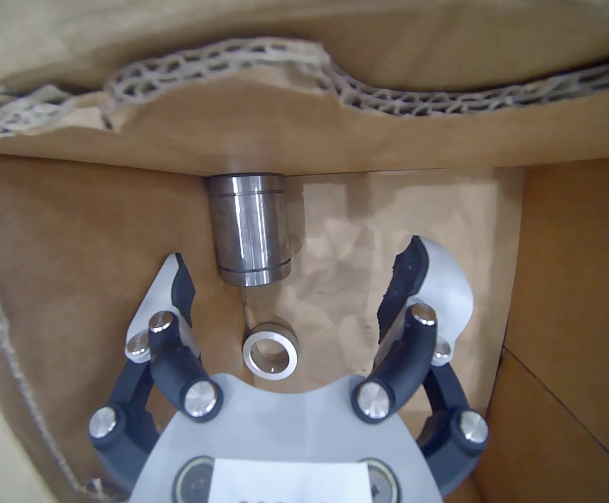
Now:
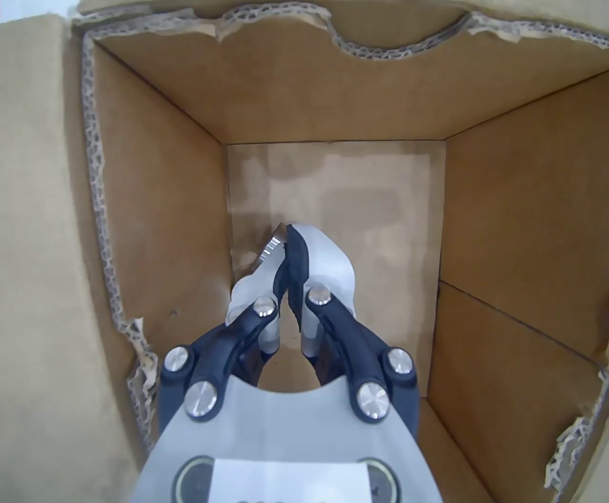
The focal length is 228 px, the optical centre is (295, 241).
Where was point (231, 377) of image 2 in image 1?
on the gripper
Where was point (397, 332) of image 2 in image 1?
hidden
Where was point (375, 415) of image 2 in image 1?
on the gripper
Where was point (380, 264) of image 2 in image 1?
hidden
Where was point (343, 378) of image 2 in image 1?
on the gripper
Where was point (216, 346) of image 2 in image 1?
on the gripper
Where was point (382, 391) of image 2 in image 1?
on the gripper
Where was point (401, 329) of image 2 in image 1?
hidden
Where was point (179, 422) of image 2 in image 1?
on the gripper
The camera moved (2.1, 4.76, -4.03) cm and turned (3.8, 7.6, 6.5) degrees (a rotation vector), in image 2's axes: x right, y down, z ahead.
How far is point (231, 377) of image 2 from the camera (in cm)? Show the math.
Same point in image 1: it moves with the camera, so can't triangulate
Depth by eye ≈ 6.2 cm
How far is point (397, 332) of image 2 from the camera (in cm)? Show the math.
Same point in image 1: hidden, so can't triangulate
Depth by eye ≈ 23.4 cm
